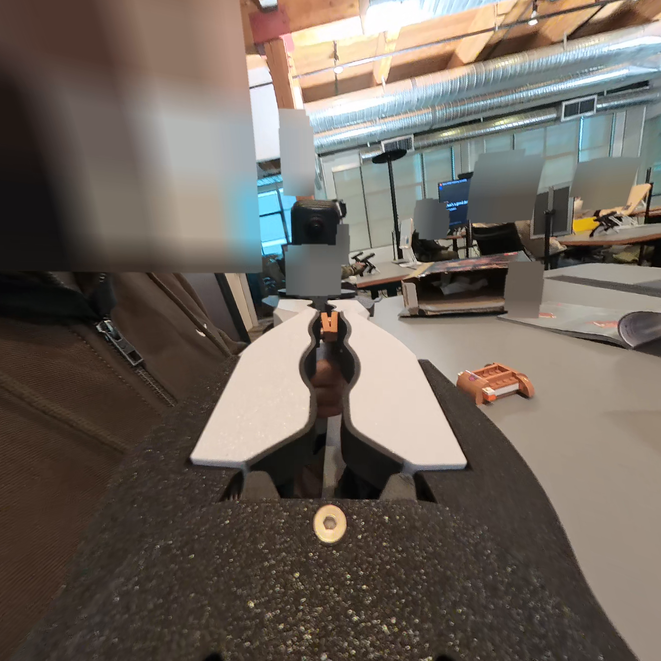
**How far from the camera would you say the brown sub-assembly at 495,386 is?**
Approx. 286 millimeters

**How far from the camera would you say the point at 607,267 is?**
Approx. 731 millimeters

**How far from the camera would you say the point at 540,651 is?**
Approx. 38 millimeters

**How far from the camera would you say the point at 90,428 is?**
Approx. 135 millimeters

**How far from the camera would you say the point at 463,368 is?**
Approx. 364 millimeters

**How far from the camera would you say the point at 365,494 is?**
Approx. 212 millimeters

